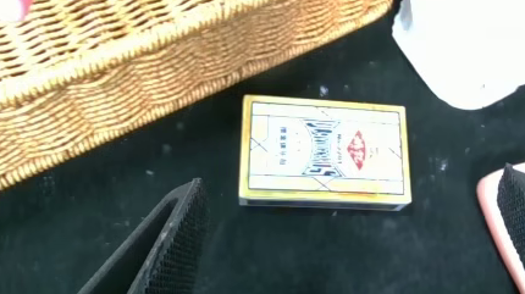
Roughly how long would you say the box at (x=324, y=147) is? 9.4 cm
